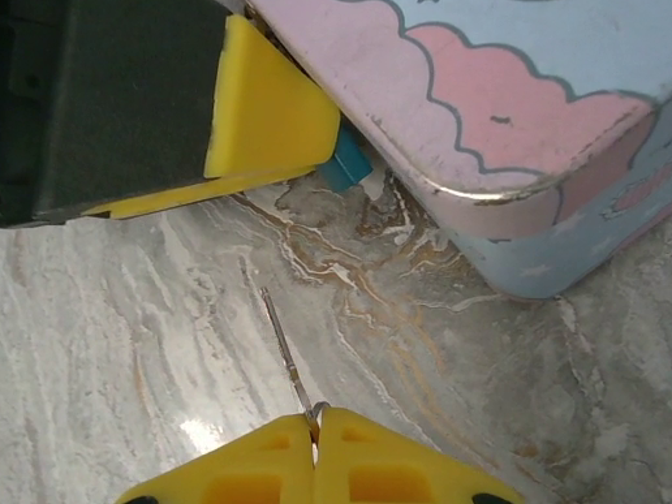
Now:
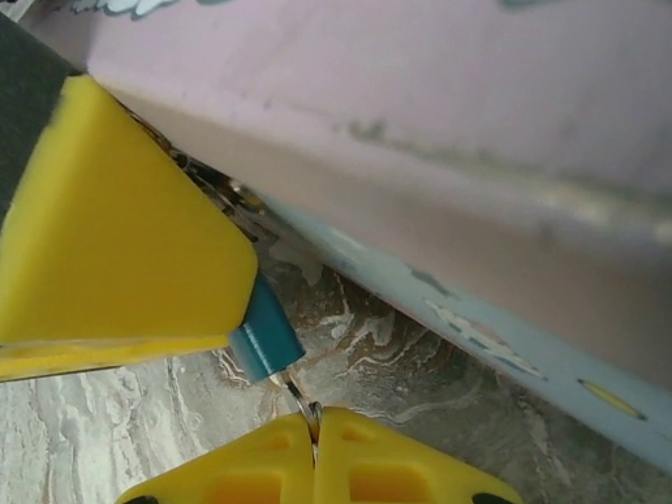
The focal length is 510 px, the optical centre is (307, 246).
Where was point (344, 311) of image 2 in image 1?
[405, 223]
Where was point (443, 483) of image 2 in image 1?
on the gripper
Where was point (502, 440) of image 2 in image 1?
[539, 323]
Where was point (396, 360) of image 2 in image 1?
[453, 262]
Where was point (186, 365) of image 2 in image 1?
[260, 267]
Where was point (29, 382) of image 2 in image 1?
[101, 281]
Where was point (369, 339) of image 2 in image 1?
[428, 246]
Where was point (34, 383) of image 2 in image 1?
[106, 283]
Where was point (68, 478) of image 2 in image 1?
[156, 361]
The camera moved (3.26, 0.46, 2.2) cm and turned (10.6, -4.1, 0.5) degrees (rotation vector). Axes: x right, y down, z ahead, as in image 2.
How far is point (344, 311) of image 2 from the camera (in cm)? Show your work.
Match in image 1: (405, 223)
Lens distortion: small
Without the rotation = (405, 223) rotated by (-10.6, 4.1, -0.5) degrees = (445, 317)
Disparity in x = 445 - 344 = 101 px
Pixels from centre = 445 - 307 = 138 px
Depth = (focal length * move right - pixels from centre * move ahead) / disparity = (510 * 3.26 - 138 * 2.2) / 101 = (1662.6 - 303.6) / 101 = 1359 / 101 = 13.5 cm
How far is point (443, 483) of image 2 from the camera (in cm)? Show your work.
Match in image 1: it moves with the camera, so can't triangulate
Depth by eye ≈ 6.6 cm
